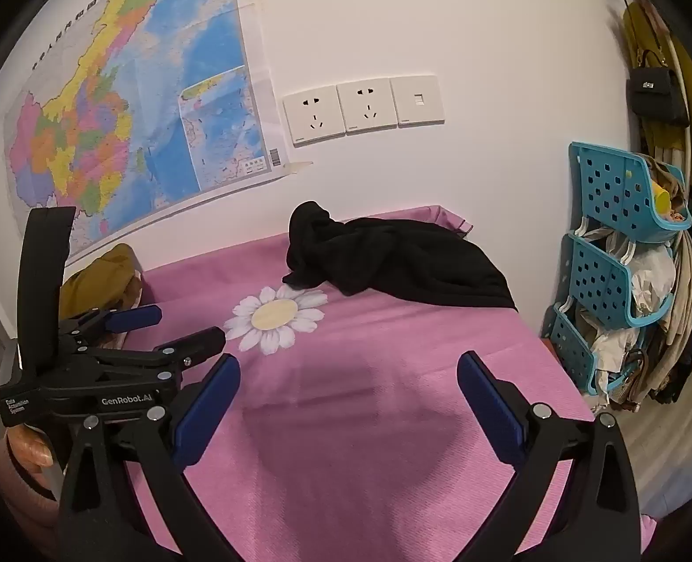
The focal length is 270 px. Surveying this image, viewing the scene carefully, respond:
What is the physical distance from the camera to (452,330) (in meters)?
0.228

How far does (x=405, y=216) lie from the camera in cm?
43.0

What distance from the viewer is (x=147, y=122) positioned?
1.030ft

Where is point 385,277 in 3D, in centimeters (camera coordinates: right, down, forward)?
(4.4, -0.4, 30.8)

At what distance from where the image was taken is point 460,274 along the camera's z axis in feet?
0.833

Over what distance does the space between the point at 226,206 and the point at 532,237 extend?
1.890 ft

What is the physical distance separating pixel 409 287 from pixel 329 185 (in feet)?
0.771

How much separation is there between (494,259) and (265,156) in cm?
46.0

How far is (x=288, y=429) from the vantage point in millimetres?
185

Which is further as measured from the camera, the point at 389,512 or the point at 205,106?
the point at 205,106

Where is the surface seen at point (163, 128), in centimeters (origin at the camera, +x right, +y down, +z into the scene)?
(-30.3, -25.7, 32.6)

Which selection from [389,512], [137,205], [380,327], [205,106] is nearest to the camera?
[389,512]

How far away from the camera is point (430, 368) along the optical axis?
200 millimetres

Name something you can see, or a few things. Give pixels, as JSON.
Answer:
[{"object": "map", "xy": [126, 119]}]

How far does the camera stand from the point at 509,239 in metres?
0.455

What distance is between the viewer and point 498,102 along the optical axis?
1.108 feet

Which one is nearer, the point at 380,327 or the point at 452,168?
the point at 380,327

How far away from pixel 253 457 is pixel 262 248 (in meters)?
0.348
